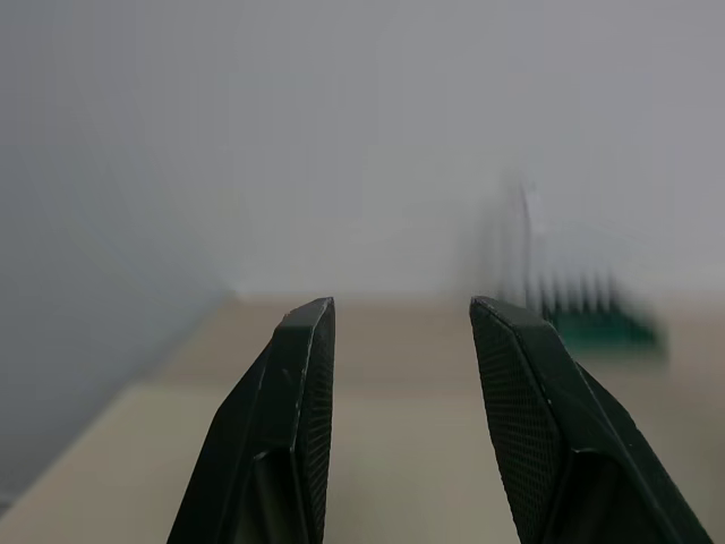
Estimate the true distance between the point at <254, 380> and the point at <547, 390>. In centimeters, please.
4.4 cm
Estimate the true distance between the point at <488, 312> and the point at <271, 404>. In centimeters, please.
4.9 cm
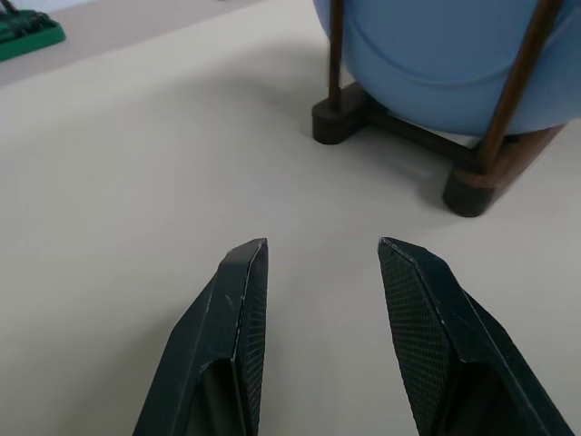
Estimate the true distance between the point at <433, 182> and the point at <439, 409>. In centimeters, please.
15.5 cm
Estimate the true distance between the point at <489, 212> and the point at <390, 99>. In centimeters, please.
8.0 cm
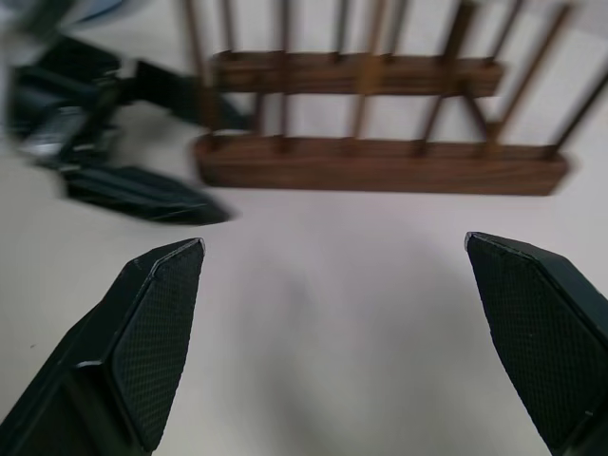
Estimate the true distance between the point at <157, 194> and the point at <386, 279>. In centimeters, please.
11.5 cm
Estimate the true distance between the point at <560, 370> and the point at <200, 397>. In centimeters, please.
11.6 cm
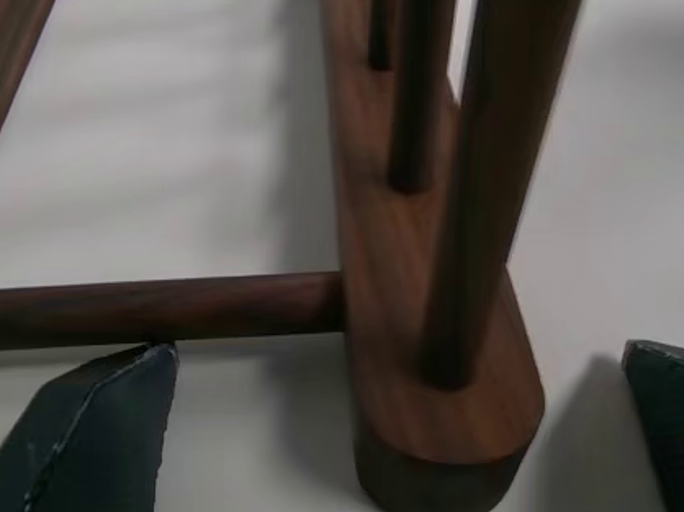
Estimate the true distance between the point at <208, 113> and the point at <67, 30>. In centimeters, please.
6.2 cm
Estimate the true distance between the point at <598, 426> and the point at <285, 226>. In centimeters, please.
6.6 cm
